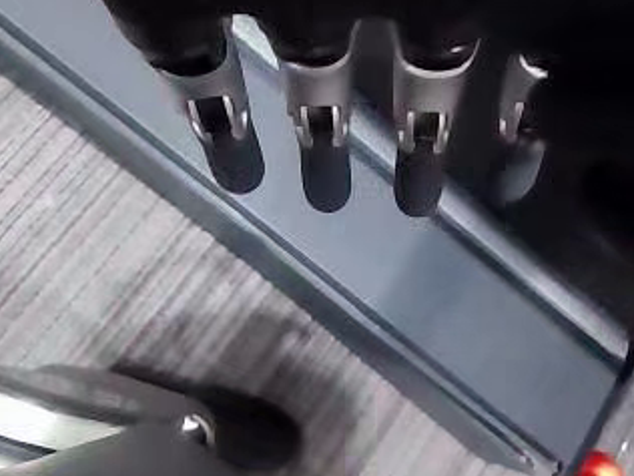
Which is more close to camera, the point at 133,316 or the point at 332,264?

The point at 332,264 is the nearer one.

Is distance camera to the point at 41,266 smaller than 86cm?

yes

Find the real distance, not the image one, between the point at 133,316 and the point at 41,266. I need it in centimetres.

Roughly 8.7cm.

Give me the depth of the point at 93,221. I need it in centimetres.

60.2cm from the camera.

